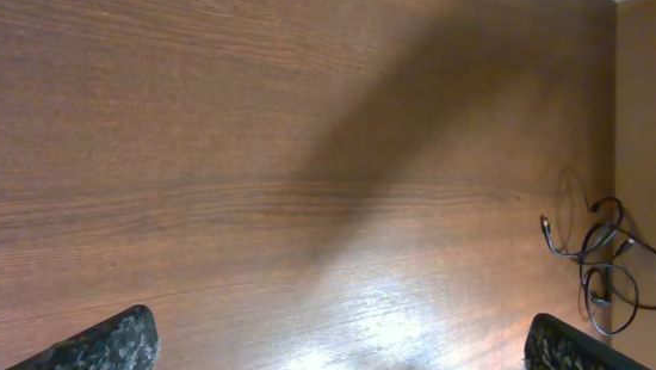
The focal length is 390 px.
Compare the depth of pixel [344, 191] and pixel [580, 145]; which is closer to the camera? Pixel [344, 191].
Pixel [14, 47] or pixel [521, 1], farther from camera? Pixel [521, 1].
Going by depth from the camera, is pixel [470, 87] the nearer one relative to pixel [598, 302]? Yes.
